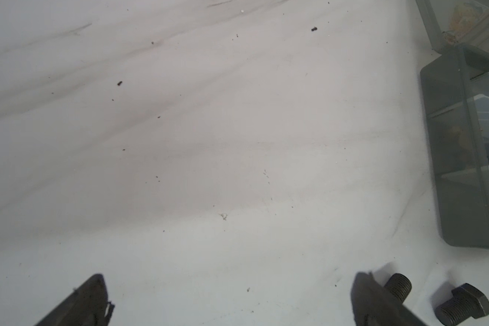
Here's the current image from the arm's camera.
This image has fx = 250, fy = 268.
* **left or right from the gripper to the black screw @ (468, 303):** right
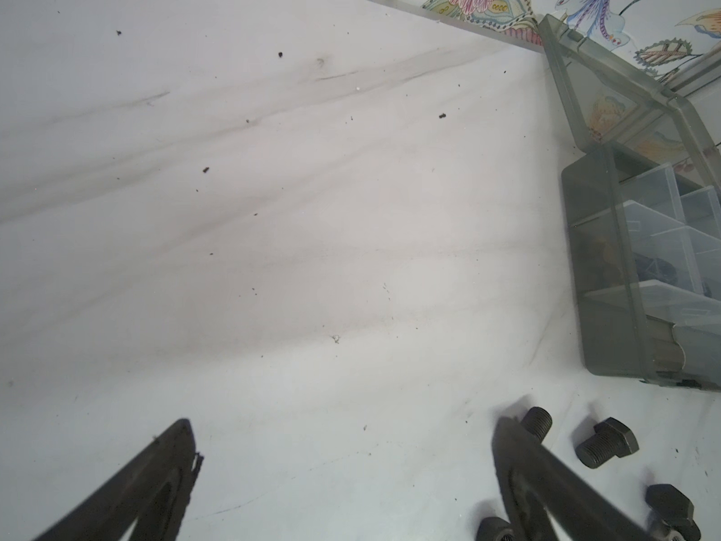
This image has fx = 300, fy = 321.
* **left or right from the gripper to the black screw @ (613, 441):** right
